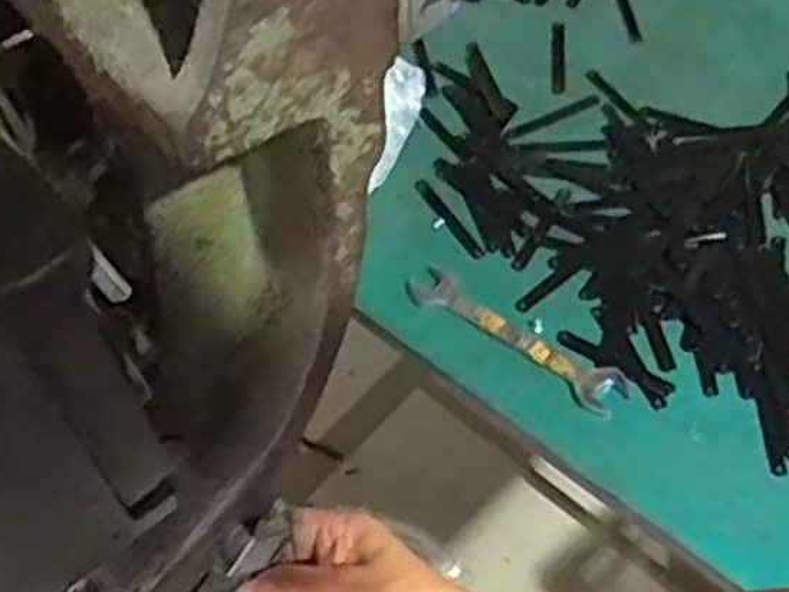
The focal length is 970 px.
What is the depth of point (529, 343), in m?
0.770
